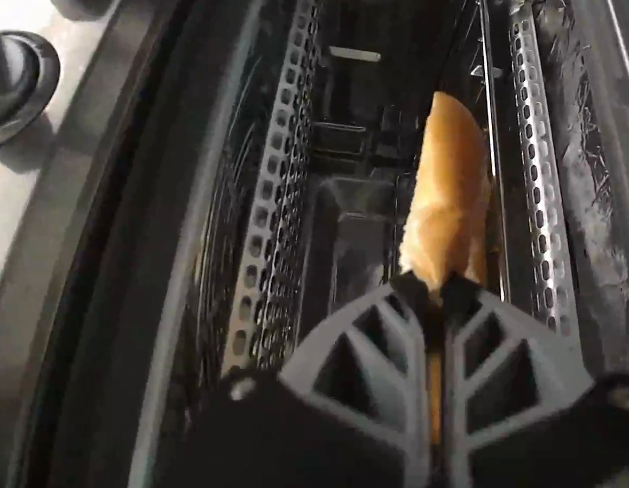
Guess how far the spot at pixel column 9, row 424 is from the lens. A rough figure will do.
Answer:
~14 cm
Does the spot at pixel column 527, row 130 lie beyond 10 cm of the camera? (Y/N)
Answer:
Y
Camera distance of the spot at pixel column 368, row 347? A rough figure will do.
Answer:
~9 cm
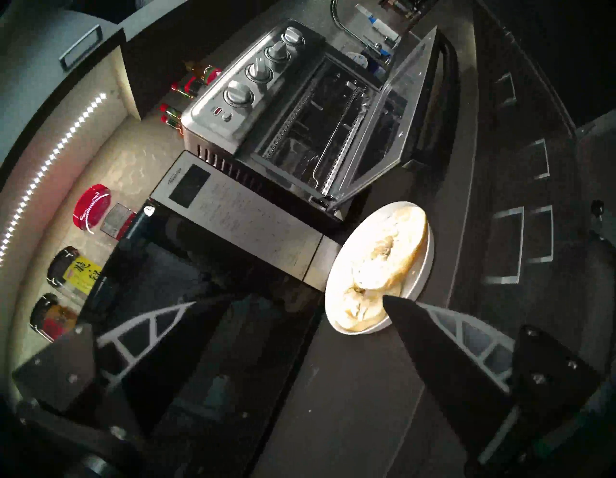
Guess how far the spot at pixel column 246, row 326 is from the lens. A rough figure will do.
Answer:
~32 cm
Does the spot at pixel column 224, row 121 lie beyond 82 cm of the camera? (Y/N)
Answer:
N
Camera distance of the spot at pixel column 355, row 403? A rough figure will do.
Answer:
~22 cm
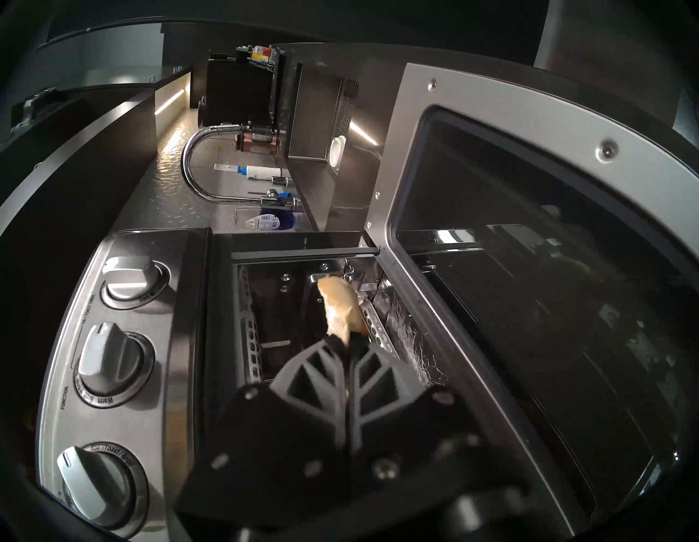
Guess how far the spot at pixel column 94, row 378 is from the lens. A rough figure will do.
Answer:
~11 cm
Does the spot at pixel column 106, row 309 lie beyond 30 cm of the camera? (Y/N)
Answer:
N
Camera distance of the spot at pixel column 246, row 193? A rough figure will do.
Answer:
~103 cm
